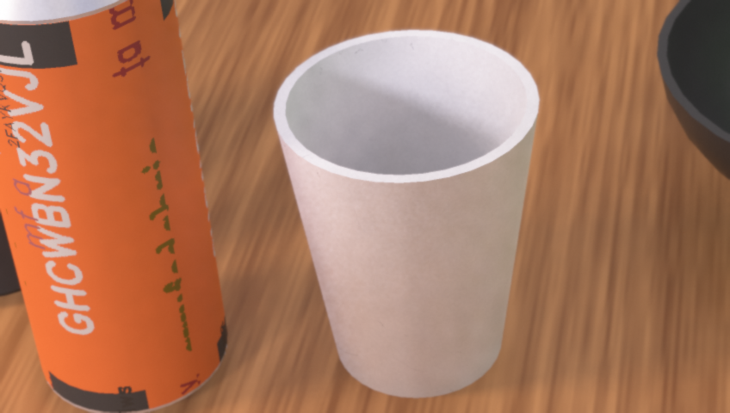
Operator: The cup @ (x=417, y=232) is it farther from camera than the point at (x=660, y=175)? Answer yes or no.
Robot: No
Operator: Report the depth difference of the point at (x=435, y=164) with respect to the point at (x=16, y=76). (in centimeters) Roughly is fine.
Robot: Around 8cm
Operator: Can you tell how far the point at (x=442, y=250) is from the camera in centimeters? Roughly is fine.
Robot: Around 40cm
